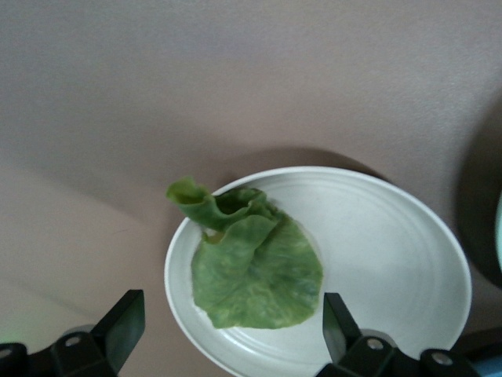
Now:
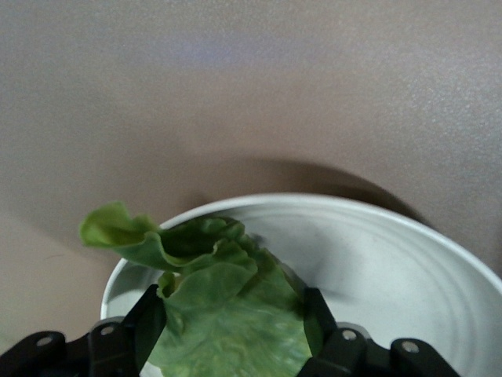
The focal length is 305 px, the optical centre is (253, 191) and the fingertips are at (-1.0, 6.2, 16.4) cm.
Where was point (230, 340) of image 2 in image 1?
[259, 285]
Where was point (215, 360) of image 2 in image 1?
[248, 302]
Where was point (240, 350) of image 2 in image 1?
[266, 293]
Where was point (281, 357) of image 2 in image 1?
[298, 293]
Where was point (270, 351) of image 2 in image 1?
[289, 289]
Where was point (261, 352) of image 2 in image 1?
[283, 291]
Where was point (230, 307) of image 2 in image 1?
[258, 256]
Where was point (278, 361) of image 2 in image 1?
[296, 296]
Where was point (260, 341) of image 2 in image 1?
[281, 282]
